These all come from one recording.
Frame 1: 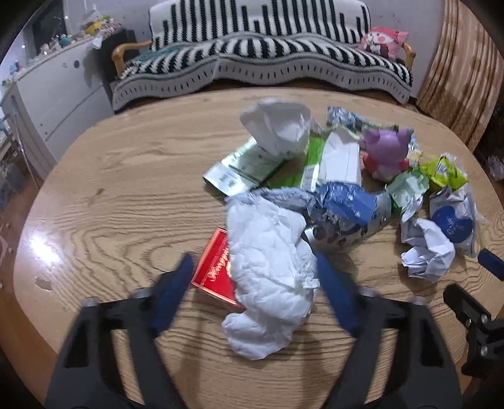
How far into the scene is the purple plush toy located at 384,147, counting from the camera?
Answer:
16.8 cm
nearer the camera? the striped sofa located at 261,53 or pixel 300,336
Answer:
Pixel 300,336
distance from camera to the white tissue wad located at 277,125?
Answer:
17.3 cm
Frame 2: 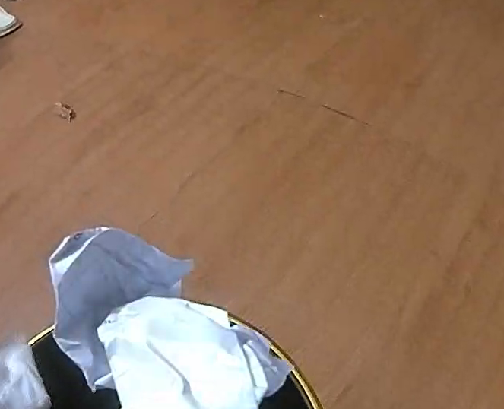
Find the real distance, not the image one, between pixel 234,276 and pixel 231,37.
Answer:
63.0 cm
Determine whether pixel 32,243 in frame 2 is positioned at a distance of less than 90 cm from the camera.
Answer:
Yes
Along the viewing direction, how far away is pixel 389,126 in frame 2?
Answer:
78.6 cm
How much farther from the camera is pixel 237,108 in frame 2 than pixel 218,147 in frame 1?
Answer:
57.5 cm
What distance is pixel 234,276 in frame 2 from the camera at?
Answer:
60.2 cm
